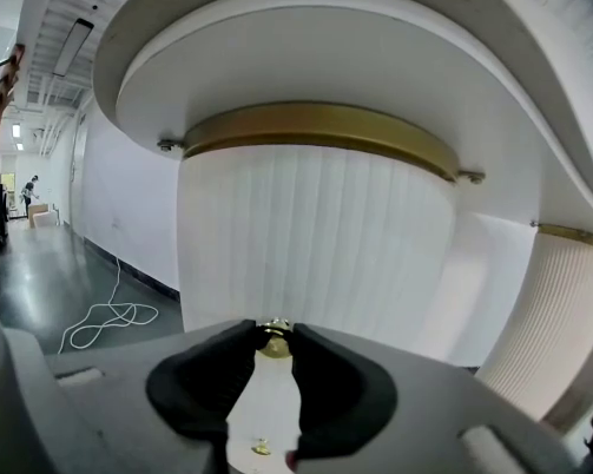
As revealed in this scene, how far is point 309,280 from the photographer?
11.2 centimetres

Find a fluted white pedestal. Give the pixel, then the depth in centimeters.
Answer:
(310, 241), 10.9 centimeters

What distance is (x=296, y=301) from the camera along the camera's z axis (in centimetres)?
11.4

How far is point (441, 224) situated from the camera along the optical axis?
0.12 metres

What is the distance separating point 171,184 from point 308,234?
1024 mm

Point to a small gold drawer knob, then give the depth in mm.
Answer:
(275, 342), 98 mm

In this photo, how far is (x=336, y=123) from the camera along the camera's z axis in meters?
0.10

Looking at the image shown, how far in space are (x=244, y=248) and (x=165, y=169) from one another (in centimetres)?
106.2

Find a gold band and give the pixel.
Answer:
(322, 130)

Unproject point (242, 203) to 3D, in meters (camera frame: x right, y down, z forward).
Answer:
(-0.034, -0.022, 0.109)

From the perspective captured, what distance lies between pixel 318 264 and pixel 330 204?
0.04 m

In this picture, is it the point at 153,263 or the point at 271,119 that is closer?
the point at 271,119

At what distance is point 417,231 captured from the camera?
0.375 ft

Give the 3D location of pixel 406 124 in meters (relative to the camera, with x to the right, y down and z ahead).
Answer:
(0.082, -0.081, 0.109)

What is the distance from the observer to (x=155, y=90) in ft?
0.26

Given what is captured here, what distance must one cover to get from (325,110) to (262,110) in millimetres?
42

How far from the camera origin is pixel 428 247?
0.12m

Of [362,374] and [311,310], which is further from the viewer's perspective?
[311,310]

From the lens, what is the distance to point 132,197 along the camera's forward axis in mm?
937
